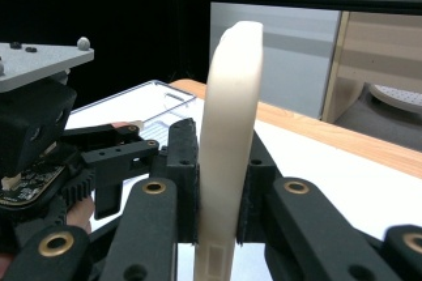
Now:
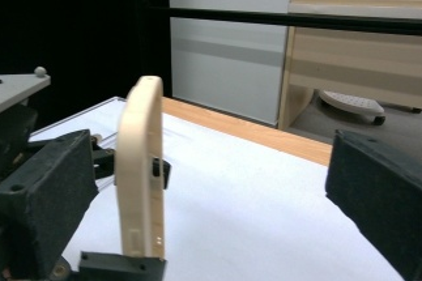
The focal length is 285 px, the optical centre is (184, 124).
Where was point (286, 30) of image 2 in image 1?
[339, 17]
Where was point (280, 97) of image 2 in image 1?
[326, 90]
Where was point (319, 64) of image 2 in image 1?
[374, 56]
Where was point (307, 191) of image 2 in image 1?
[375, 199]
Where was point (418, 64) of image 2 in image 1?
out of view
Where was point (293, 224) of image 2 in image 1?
hidden
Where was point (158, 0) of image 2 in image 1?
out of view
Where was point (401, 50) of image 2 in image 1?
out of view
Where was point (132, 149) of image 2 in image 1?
moved
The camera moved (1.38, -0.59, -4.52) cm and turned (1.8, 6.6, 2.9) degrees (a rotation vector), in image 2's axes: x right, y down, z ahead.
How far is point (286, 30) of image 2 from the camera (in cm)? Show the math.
In image 1: (339, 17)
Lens distortion: small
With the camera's turn undone = (339, 17) rotated by (-1.8, -6.6, -2.9) degrees = (292, 26)
Shift in x = 292 - 286 = 6 px, too small to triangulate
Depth by eye ~ 136.0 cm
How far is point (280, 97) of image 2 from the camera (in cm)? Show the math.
In image 1: (326, 90)
Lens distortion: small
With the camera's turn undone = (326, 90) rotated by (-1.8, -6.6, -2.9) degrees = (285, 94)
Shift in x = 285 - 280 = 5 px, too small to triangulate
Depth by eye ~ 153.0 cm
